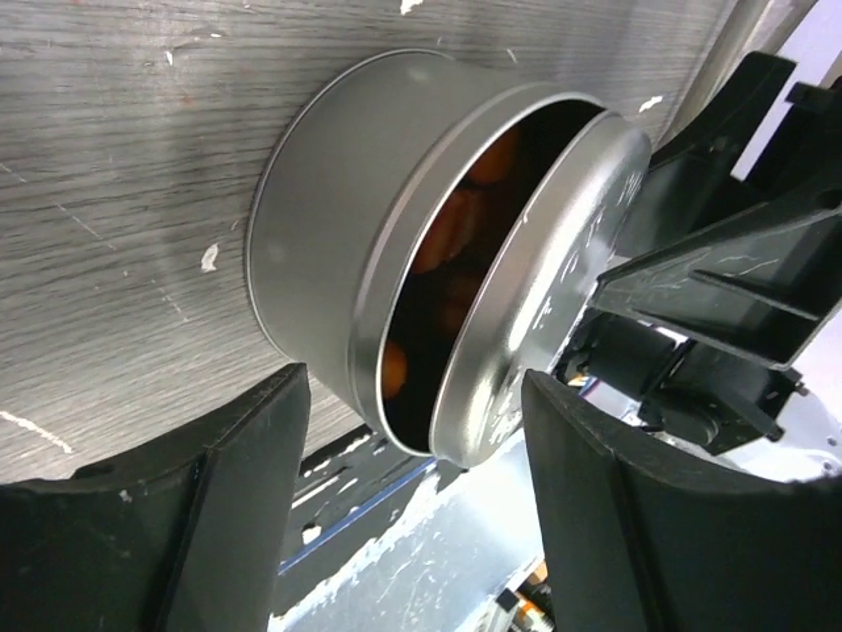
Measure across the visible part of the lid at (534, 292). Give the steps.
Physical span ≈ 11.5 cm
Edge pixels: (448, 459), (624, 121)
Span in the image = √((624 - 448)² + (459 - 121)²) = 381 px
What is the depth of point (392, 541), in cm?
36.4
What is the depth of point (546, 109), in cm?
14.7
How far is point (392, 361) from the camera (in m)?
0.147
